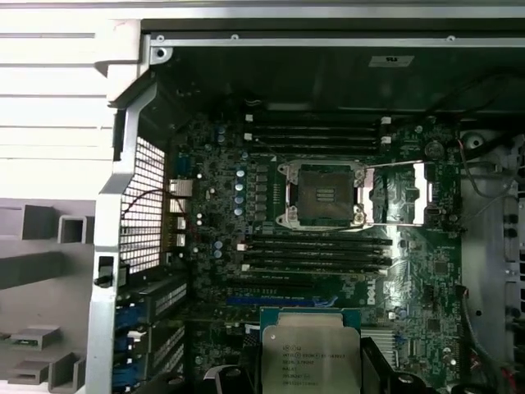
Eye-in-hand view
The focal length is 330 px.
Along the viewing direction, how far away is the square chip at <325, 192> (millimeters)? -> About 345 millimeters.
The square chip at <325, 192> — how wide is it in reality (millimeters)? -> About 58 millimeters.
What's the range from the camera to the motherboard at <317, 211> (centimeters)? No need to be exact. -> About 34 centimeters.
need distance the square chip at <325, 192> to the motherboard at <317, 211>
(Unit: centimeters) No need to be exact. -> About 2 centimeters.
